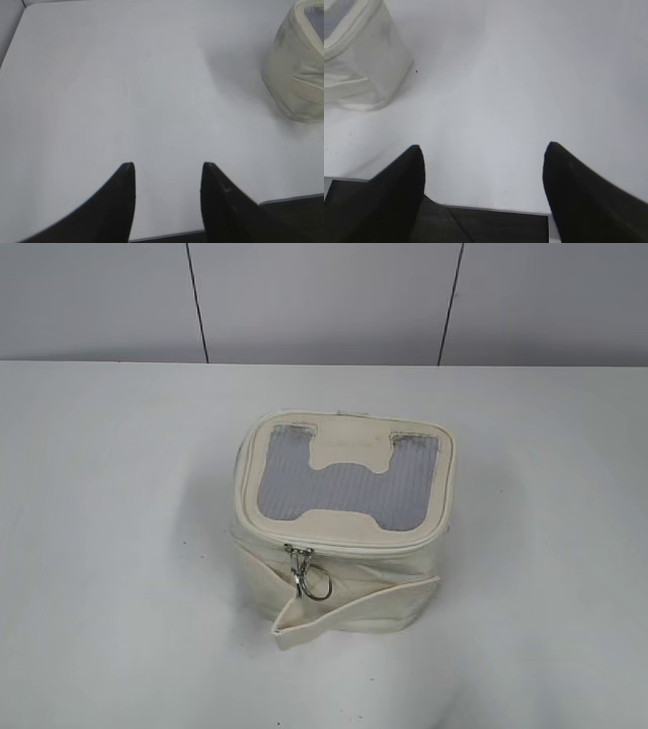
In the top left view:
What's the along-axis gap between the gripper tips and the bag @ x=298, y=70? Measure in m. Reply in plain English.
0.250 m forward.
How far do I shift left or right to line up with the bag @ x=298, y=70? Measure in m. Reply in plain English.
That's 0.187 m to the right.
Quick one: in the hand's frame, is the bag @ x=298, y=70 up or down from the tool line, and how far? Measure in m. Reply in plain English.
Approximately 0.002 m up.
